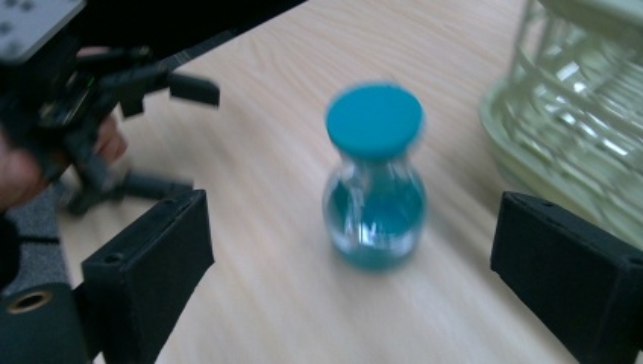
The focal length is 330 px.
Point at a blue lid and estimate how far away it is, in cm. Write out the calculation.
Location: (376, 116)
Endpoints: (326, 120), (422, 120)
Size in the image = 422 - 326 = 96 px
Physical size: about 4.1 cm
Depth = focal length * physical size / size in the image = 330 * 4.1 / 96 = 14.1 cm
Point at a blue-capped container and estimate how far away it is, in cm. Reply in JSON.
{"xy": [373, 193], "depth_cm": 17.0}
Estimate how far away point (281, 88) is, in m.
0.339
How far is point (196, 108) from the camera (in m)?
0.340
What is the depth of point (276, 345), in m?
0.209
